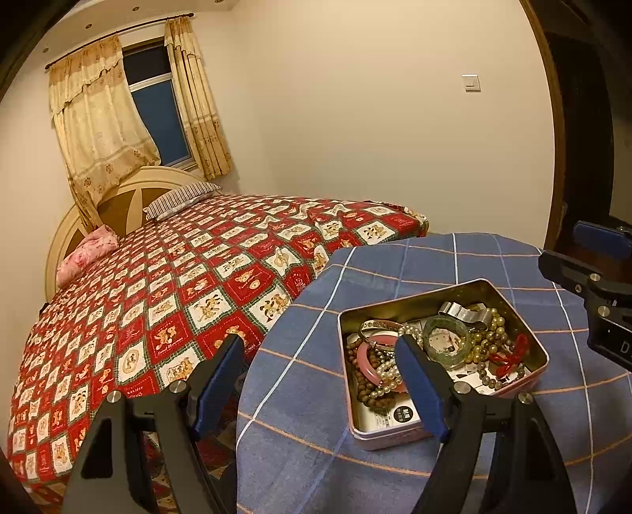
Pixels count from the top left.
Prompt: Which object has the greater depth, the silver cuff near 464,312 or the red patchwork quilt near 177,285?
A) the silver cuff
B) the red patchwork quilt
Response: B) the red patchwork quilt

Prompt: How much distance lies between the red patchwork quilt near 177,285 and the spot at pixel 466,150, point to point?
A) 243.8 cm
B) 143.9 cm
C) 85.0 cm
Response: B) 143.9 cm

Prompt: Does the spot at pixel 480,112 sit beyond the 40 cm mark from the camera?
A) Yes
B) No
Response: A) Yes

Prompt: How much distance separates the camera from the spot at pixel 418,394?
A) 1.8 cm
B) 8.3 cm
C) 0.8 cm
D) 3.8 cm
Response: B) 8.3 cm

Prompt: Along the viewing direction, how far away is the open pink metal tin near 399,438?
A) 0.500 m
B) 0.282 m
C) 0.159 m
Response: C) 0.159 m

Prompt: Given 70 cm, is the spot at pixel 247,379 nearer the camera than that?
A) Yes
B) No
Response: A) Yes

